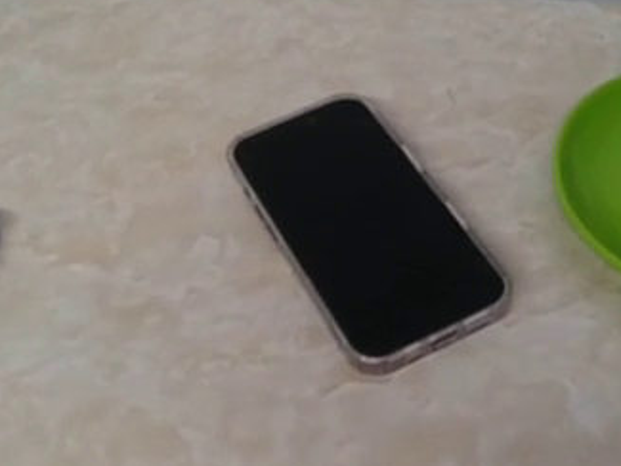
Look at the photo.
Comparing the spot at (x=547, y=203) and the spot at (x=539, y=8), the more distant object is the spot at (x=539, y=8).
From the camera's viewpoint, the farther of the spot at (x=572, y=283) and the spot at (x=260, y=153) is the spot at (x=260, y=153).
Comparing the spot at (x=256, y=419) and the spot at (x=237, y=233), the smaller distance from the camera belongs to the spot at (x=256, y=419).
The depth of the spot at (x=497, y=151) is 45.8 cm.
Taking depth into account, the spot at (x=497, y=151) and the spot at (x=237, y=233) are 12.9 cm apart.
